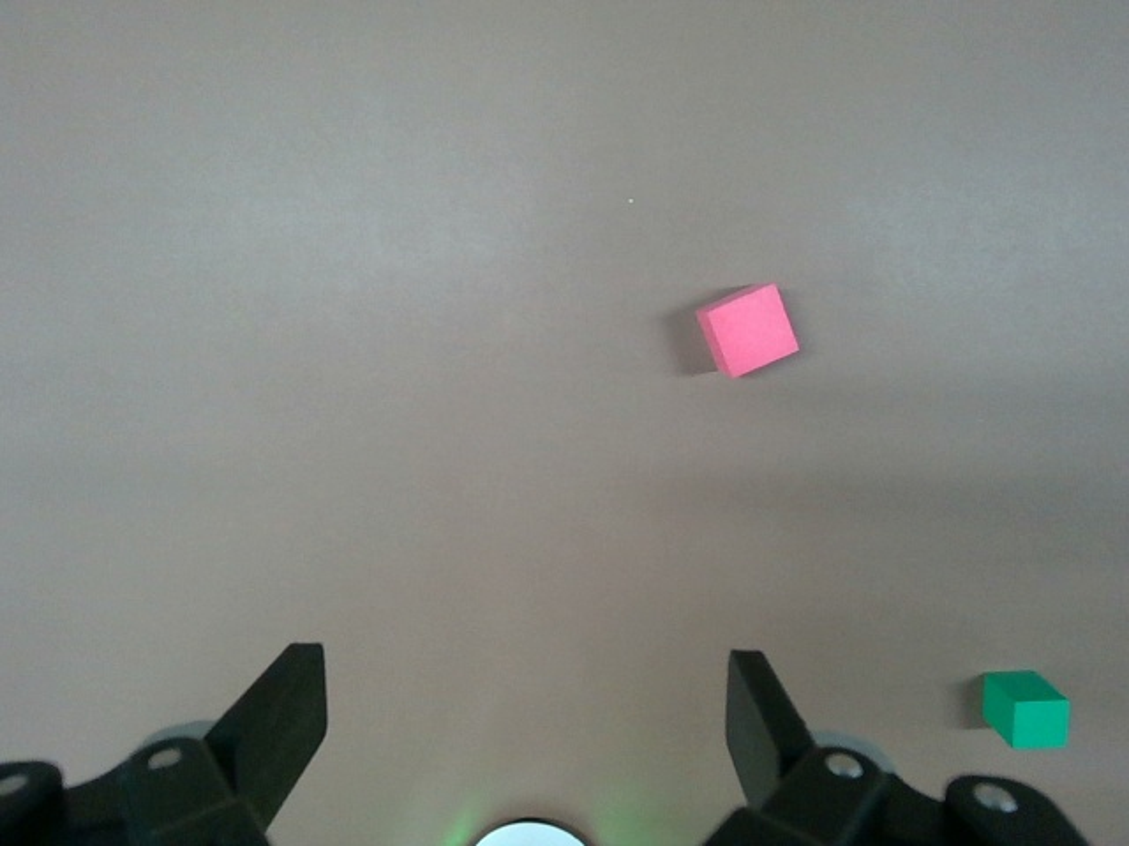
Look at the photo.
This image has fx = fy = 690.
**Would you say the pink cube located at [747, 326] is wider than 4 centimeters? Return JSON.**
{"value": true}

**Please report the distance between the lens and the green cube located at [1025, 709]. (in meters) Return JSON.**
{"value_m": 0.629}

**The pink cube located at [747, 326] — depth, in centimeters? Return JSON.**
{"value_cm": 55.9}

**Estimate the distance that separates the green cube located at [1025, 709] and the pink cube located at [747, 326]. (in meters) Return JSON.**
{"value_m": 0.448}

